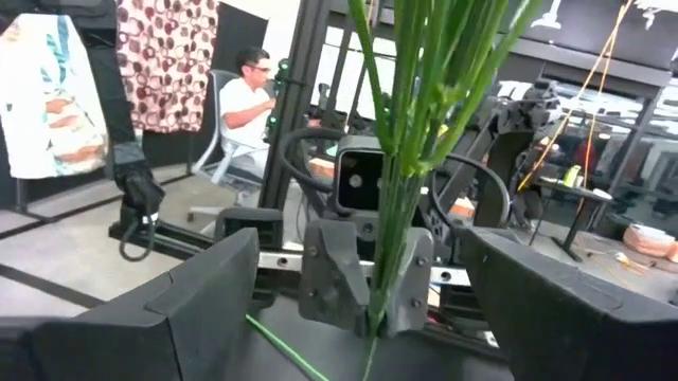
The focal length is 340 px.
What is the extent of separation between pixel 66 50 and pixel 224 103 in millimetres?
960

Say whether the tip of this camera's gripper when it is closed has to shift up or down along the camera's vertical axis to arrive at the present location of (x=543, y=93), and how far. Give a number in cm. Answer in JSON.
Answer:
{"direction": "up", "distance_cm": 13.2}

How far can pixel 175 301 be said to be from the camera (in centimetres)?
6.2

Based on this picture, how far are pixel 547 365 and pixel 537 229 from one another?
4862 millimetres

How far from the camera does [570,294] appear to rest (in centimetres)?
6.5

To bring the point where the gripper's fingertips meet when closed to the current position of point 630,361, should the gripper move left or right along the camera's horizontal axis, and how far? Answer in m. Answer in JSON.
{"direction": "right", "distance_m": 0.036}

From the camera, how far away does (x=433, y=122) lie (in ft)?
0.290

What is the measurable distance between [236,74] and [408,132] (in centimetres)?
218.0

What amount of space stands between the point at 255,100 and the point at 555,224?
4138 mm

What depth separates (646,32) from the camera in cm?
402.9

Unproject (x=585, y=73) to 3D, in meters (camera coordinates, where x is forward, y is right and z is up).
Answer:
(4.205, 3.071, 1.399)

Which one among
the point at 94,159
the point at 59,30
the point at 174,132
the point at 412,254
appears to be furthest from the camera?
the point at 174,132

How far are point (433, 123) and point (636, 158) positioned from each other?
5.741 m

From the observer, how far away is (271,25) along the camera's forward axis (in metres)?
3.536

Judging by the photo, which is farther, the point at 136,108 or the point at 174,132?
the point at 174,132

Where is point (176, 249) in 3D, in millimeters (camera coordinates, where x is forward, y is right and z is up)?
(613, -287, -112)

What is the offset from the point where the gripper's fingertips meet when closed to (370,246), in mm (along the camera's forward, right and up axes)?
(109, 10, -19)

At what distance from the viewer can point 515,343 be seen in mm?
82

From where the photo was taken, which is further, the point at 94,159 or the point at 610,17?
the point at 610,17

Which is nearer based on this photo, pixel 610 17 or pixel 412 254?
pixel 412 254

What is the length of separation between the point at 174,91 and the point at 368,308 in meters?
3.356

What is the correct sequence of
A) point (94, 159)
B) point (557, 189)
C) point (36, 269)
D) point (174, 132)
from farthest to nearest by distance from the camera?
point (557, 189), point (174, 132), point (94, 159), point (36, 269)

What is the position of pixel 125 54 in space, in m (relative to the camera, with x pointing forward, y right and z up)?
(2.466, -1.532, 0.958)

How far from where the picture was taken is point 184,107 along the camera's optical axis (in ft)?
10.551

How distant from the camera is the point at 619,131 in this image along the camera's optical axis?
433.0 cm

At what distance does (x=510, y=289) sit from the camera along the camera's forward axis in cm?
8.3

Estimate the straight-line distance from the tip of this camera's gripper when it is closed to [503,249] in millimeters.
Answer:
39
